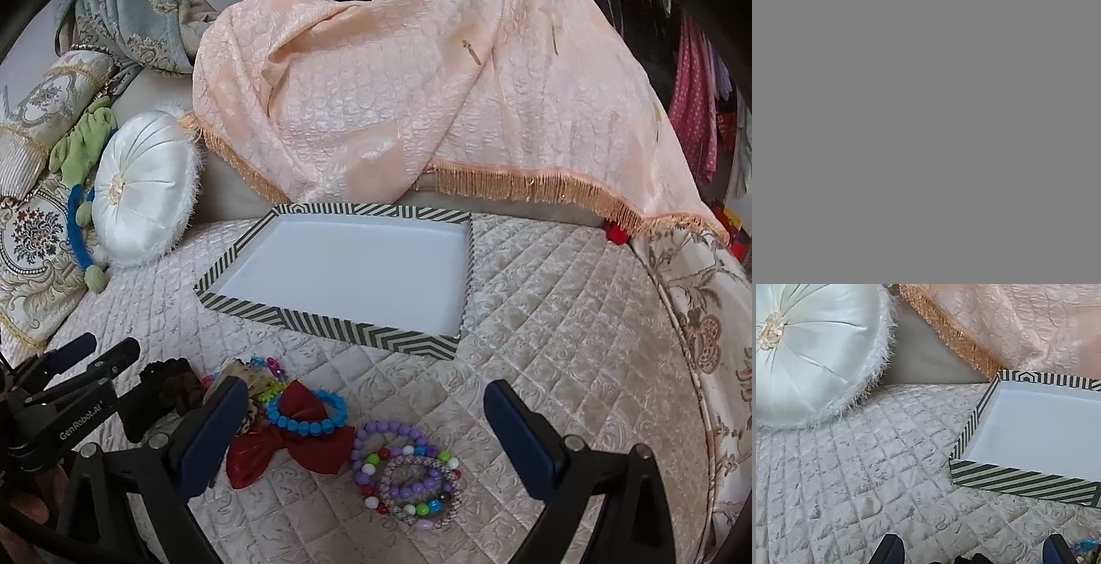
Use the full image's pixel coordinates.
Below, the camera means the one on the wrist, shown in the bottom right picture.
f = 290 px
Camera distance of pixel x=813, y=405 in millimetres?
roughly 454 mm
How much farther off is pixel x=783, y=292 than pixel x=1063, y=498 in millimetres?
roughly 200 mm
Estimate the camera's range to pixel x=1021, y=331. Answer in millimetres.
roughly 423 mm
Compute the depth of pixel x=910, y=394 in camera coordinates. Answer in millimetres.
roughly 535 mm
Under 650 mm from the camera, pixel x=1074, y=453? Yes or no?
yes
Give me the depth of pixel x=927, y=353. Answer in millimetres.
roughly 566 mm
